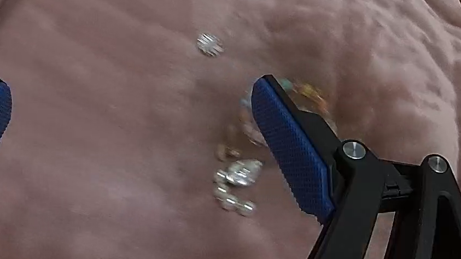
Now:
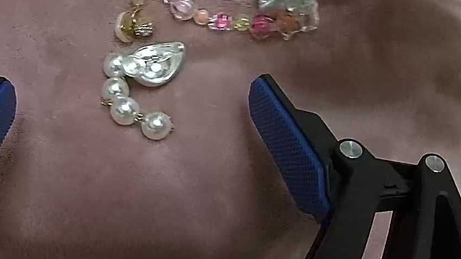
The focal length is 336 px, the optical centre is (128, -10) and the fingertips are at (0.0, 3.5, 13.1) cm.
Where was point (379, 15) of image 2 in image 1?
[374, 127]
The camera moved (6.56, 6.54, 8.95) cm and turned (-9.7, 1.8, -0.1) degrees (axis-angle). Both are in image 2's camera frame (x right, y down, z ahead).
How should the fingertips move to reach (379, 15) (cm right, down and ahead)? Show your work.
Same point in image 1: (374, 127)
Lens distortion: too large to triangulate
Depth by eye ≈ 14.3 cm
Right of the camera ≈ 13.4 cm
Down from the camera ≈ 1.3 cm
Offset = (right, down, depth) - fingertips = (13.4, 1.3, 14.3) - (0.0, 3.5, 13.1) = (13.4, -2.2, 1.2) cm
Is that point where the fingertips would close? no
